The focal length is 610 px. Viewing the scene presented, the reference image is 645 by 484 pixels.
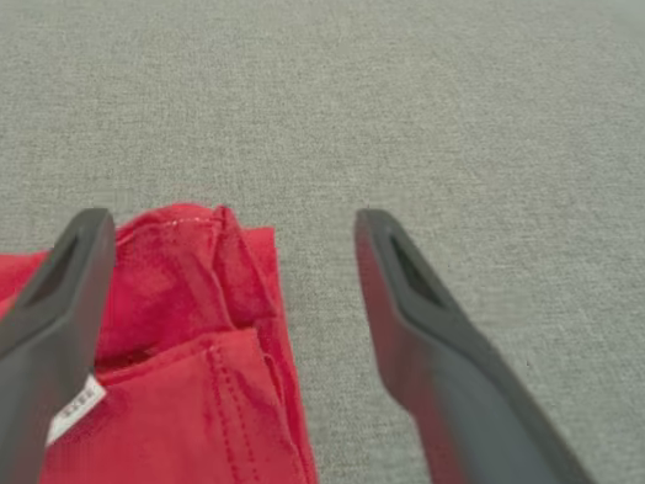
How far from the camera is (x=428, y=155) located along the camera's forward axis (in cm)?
27.2

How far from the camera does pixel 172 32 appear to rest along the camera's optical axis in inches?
12.29

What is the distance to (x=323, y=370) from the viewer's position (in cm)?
19.8

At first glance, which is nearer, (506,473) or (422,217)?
(506,473)

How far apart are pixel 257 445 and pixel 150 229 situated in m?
0.060

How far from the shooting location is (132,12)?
32.5 centimetres

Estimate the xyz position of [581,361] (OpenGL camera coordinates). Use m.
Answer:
(0.083, -0.038, -0.220)

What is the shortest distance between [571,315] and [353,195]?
86 mm

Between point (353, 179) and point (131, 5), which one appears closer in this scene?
point (353, 179)

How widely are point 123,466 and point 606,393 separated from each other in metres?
0.151

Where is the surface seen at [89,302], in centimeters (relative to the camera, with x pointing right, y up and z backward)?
(-3.4, -0.9, -8.6)

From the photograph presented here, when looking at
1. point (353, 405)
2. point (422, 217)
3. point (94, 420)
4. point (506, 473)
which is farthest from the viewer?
point (422, 217)

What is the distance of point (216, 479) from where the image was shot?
0.153 metres

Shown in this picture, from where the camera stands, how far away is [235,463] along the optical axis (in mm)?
155

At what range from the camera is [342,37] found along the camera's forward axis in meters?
0.334

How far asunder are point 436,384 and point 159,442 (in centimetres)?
9.7

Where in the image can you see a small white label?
[78, 408]

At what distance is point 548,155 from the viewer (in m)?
0.287
